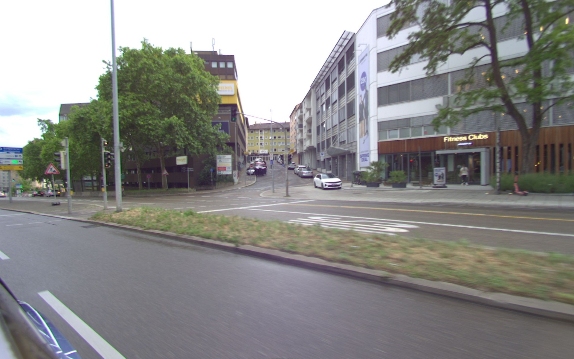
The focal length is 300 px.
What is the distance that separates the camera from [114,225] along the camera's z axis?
33.4ft

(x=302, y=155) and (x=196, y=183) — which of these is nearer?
(x=196, y=183)

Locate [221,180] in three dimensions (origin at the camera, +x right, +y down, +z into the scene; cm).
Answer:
(-853, 33, 4207)

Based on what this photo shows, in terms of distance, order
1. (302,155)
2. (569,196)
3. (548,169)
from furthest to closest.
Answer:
1. (302,155)
2. (548,169)
3. (569,196)

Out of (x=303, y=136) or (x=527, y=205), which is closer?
(x=527, y=205)

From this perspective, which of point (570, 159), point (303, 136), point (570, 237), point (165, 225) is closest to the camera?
point (570, 237)

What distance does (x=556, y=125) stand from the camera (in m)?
20.7

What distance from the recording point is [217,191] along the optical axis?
125ft

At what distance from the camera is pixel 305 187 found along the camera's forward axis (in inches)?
1316

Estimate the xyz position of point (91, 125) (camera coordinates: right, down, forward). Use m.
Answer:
(-24.31, -6.62, 38.06)

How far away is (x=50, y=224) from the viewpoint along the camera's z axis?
1188 centimetres

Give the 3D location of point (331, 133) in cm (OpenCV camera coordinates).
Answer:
(765, -673, 4647)

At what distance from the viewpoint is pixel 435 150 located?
2603 cm

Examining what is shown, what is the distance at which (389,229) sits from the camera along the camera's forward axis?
8.05 metres

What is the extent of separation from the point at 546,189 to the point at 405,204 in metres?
7.19

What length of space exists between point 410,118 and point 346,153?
1189 centimetres

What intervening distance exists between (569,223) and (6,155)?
40.0 metres

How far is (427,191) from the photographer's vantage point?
67.3 feet

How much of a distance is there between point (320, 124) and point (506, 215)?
44898 millimetres

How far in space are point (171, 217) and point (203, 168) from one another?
33.1 metres

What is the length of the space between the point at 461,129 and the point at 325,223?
21234 mm

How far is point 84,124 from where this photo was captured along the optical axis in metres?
36.7

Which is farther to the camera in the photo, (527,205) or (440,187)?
(440,187)
